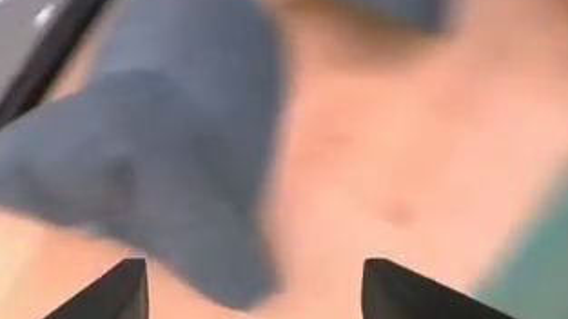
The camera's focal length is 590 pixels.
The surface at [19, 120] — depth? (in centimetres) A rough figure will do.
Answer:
30
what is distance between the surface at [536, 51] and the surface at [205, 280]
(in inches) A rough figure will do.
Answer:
8
